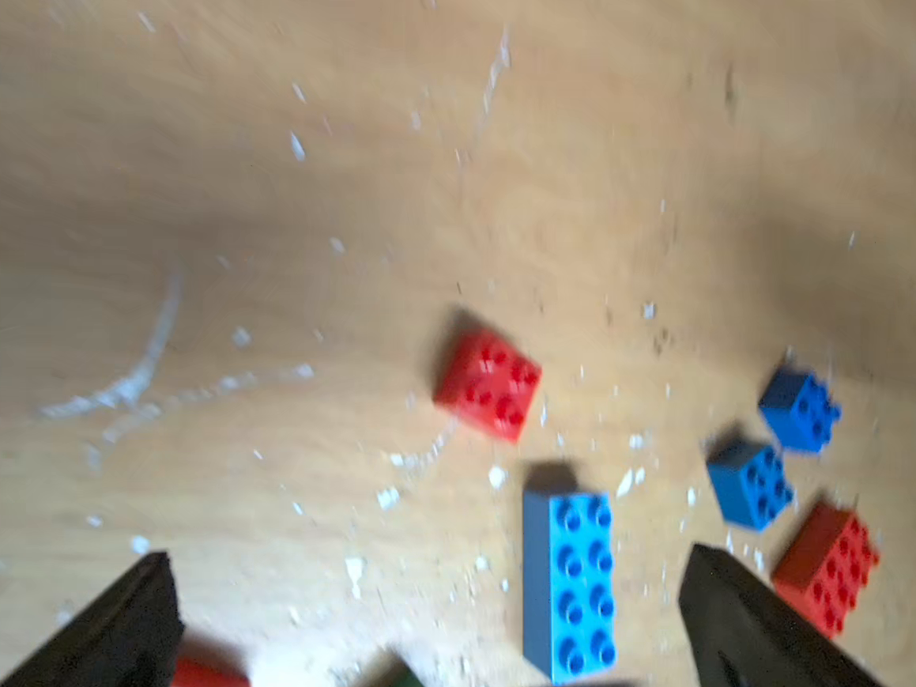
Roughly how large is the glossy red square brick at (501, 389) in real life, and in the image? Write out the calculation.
Actual size ≈ 3.6 cm
Opposite edges: (450, 365), (531, 403)
Apparent size = √((531 - 450)² + (403 - 365)²) = 89 px
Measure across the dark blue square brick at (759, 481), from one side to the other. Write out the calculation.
Actual size ≈ 3.8 cm
Opposite edges: (717, 498), (783, 472)
Apparent size = √((783 - 717)² + (498 - 472)²) = 71 px
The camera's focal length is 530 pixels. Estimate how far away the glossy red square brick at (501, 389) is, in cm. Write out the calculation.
Distance from the camera = focal length × actual size / apparent size = 530 × 3.6 / 89 = 21.4 cm
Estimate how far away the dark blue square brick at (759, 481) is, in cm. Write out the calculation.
Distance from the camera = focal length × actual size / apparent size = 530 × 3.8 / 71 = 28.4 cm
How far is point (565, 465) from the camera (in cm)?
24.7
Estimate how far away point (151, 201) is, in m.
0.18
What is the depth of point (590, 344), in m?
0.26
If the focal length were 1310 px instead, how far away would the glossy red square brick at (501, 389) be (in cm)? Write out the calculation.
Distance from the camera = focal length × actual size / apparent size = 1310 × 3.6 / 89 = 53.0 cm
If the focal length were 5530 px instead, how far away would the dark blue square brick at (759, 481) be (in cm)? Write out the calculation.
Distance from the camera = focal length × actual size / apparent size = 5530 × 3.8 / 71 = 296.0 cm
